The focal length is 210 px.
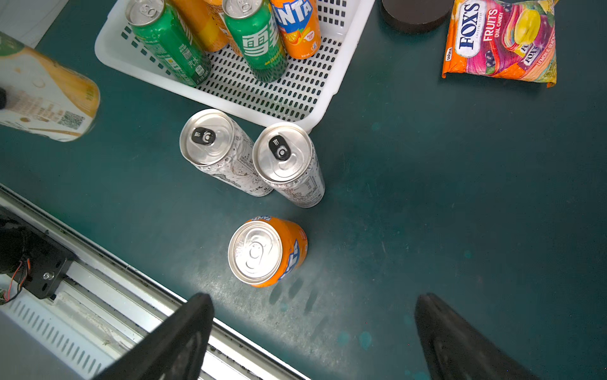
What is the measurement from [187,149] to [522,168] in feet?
1.434

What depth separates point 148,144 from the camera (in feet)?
1.254

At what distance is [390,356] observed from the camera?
0.273 m

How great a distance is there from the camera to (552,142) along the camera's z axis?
12.24 inches

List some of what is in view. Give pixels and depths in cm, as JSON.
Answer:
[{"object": "white perforated basket", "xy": [229, 102], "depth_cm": 25.4}]

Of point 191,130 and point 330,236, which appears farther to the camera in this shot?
point 330,236

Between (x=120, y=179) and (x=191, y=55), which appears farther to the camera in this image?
(x=120, y=179)

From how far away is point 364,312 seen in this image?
0.287 m

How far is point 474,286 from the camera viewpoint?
281 millimetres

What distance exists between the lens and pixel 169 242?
1.107ft

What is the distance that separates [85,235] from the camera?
355mm

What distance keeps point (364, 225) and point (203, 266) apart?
25.0 centimetres

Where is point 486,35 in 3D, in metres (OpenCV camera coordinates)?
(0.270, -0.213, 0.323)

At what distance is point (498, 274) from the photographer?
28.1 centimetres

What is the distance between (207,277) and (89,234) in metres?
0.224

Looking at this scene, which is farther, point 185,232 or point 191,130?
point 185,232

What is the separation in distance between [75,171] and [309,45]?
1.535ft

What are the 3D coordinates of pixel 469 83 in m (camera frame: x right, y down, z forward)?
(0.259, -0.155, 0.345)
